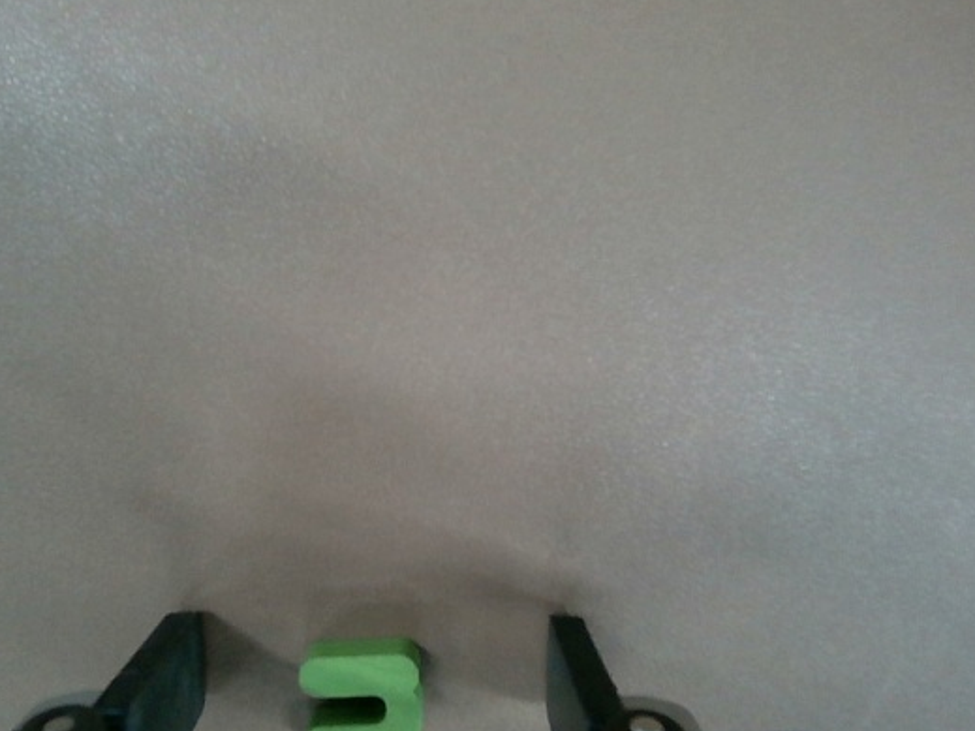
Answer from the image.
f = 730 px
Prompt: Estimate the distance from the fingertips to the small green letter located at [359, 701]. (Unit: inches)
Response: About 0.5 in from the small green letter located at [359, 701].

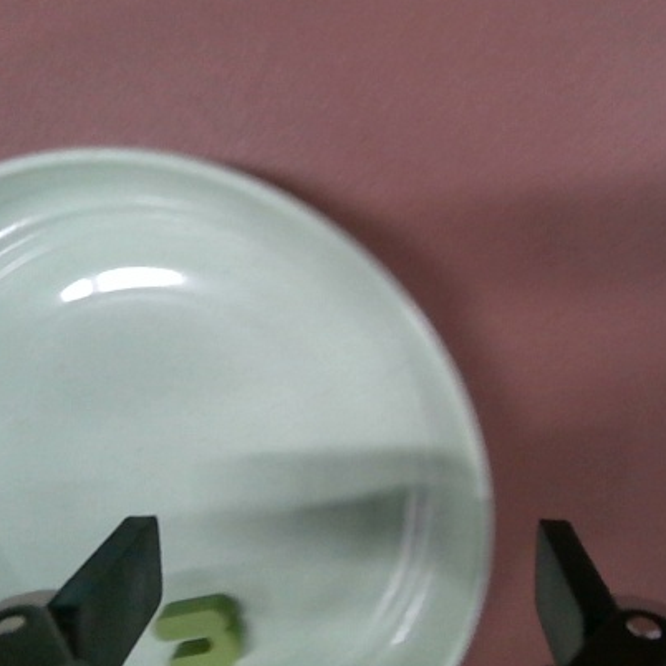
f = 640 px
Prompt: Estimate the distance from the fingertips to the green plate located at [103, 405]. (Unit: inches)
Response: About 3.4 in from the green plate located at [103, 405].

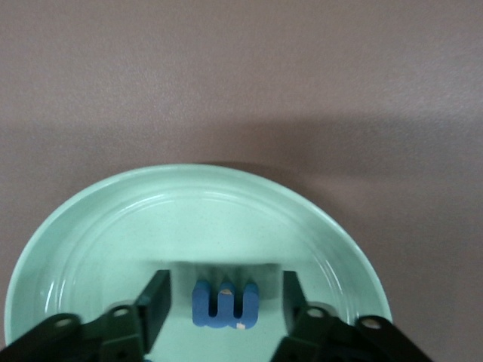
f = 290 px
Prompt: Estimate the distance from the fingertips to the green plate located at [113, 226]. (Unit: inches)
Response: About 2.9 in from the green plate located at [113, 226].

